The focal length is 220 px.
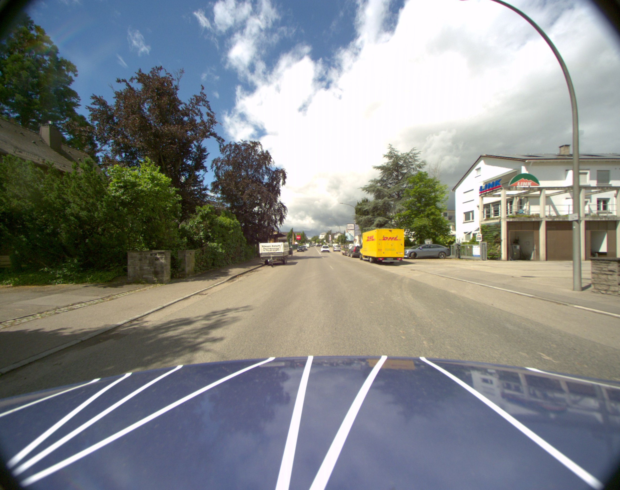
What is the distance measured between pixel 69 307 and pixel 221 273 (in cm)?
678

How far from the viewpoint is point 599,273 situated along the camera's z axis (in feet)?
21.5

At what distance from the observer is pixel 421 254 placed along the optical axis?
2186 centimetres

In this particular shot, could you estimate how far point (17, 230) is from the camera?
27.5 feet

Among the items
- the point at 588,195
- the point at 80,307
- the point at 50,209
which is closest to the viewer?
the point at 80,307

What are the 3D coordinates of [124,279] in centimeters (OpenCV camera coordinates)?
(-791, 136, 922)

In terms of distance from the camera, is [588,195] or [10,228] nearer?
[10,228]

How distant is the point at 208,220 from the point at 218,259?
248 cm

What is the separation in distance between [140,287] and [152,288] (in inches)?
18.2

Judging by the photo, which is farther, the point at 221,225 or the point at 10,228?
the point at 221,225

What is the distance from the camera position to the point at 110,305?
6410 mm

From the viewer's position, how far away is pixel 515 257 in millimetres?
20313

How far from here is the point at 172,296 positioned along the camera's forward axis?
24.3 feet

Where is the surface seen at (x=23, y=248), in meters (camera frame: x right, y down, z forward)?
(-10.48, 0.06, 7.92)

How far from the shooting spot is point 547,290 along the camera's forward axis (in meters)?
7.79

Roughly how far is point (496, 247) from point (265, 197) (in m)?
22.1

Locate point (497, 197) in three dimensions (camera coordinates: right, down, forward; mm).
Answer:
(18388, -4946, 21473)

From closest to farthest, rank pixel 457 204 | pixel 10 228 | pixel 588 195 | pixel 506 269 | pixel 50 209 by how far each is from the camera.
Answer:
pixel 50 209
pixel 10 228
pixel 506 269
pixel 588 195
pixel 457 204

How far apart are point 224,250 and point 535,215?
1134 inches

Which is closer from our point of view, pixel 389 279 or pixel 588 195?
pixel 389 279

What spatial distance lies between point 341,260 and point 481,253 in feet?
40.6

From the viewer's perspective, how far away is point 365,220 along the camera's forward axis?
93.7 feet

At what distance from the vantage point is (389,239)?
55.4ft
